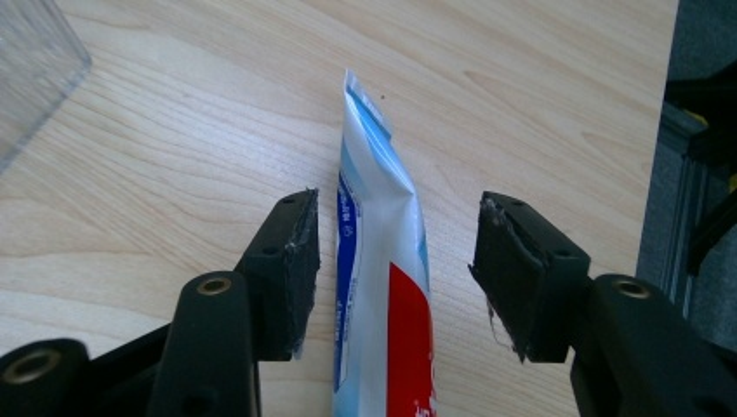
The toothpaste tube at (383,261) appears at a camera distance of 13.3 cm.
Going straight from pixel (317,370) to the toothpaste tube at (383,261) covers 5.7 cm.
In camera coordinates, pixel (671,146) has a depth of 102.8 cm.
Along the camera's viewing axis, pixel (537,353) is 7.8 cm out.
